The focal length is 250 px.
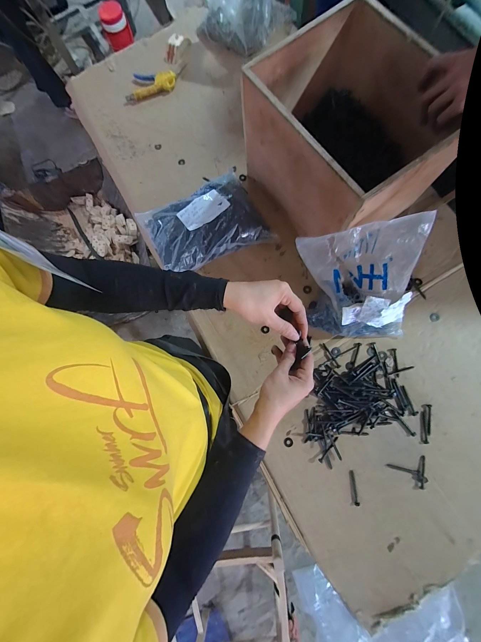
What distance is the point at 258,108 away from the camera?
1.443 feet

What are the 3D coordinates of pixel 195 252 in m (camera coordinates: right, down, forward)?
(-0.103, -0.156, 0.562)

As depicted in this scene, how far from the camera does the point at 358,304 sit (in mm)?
460

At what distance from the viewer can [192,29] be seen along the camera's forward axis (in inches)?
29.24

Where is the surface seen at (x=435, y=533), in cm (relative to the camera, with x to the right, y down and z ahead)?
(37.7, 40.9, 47.7)

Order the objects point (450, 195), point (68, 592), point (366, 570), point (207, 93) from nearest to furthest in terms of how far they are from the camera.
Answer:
point (68, 592), point (366, 570), point (450, 195), point (207, 93)

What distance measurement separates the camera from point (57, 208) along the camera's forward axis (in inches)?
61.17

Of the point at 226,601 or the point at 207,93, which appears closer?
the point at 207,93

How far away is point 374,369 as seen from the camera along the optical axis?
53.6 centimetres

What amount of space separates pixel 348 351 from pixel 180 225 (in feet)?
1.55

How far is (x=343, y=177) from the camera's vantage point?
36.6 centimetres

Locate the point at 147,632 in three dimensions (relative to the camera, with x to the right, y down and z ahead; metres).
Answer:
(-0.075, 0.251, 0.200)

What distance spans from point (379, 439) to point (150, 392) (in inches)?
19.61

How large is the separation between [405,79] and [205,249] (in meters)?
0.47

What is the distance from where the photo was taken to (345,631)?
432mm

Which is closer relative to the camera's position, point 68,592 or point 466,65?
point 68,592

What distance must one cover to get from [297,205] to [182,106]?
1.662 ft

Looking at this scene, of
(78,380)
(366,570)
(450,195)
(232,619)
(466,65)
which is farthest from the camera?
(232,619)

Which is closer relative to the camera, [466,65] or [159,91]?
[466,65]

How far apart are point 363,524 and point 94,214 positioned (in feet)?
6.11

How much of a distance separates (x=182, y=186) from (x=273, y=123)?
0.30 meters

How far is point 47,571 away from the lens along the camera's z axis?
133 mm

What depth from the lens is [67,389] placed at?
176 millimetres
